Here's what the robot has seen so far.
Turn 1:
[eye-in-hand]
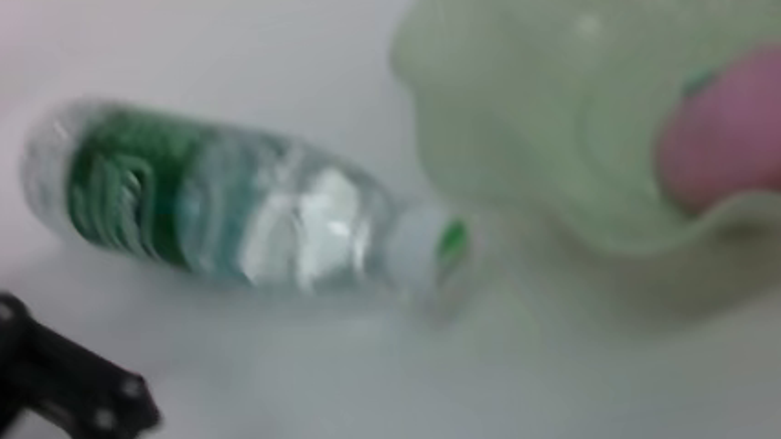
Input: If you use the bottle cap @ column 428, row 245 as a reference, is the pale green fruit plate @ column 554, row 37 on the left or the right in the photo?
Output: right
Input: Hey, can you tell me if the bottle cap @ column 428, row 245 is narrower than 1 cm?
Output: No
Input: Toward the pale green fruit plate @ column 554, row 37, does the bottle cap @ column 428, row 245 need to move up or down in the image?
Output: up
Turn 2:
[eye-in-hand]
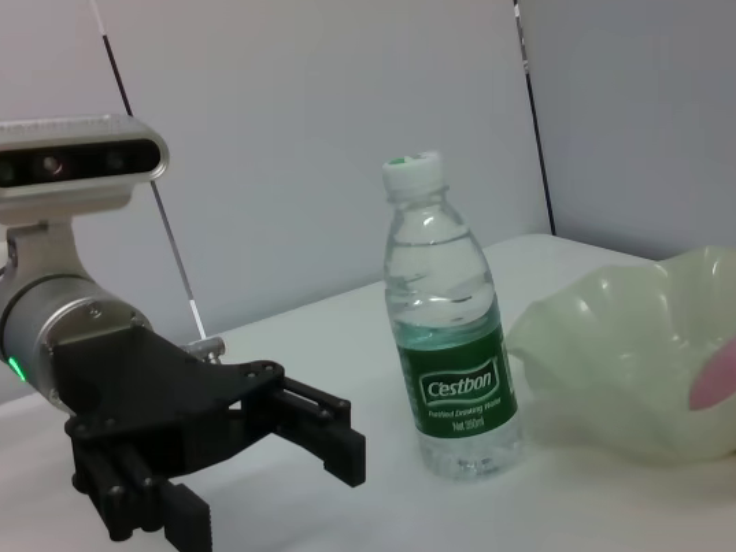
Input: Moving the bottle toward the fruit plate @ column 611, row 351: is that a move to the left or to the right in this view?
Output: right
